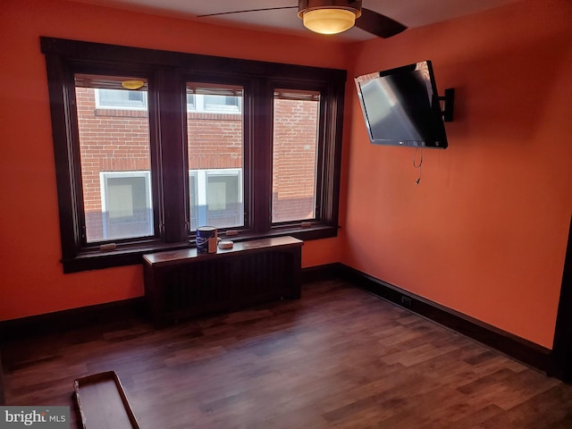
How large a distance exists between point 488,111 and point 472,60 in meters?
0.41

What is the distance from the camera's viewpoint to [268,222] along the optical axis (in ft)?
13.3

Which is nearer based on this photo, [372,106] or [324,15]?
[324,15]

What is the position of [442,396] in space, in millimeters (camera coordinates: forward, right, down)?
(2463, 955, 1108)

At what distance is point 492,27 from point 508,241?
1.51m

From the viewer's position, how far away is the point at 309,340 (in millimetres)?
3105

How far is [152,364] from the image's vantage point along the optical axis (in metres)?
2.74

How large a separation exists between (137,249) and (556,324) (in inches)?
123

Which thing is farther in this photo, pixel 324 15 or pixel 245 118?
pixel 245 118

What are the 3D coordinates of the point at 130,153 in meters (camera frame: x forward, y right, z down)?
(3.31, -1.28, -0.50)

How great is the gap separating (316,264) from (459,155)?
6.23ft

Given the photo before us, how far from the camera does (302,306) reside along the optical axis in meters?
3.75

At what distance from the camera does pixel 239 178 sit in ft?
12.7

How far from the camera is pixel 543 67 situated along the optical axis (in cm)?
257

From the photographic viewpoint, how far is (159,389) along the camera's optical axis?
2482 millimetres

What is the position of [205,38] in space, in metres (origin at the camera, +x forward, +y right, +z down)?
(3.38, -0.68, -1.47)

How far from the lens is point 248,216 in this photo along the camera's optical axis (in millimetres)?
3967

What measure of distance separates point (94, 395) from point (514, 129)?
10.5ft

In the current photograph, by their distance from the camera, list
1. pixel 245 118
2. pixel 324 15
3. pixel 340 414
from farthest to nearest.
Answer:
pixel 245 118 → pixel 340 414 → pixel 324 15

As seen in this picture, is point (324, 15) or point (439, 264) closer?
point (324, 15)

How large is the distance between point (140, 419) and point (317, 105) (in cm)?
319

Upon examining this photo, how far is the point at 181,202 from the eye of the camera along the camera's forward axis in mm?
3545

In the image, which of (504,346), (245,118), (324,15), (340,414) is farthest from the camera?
(245,118)
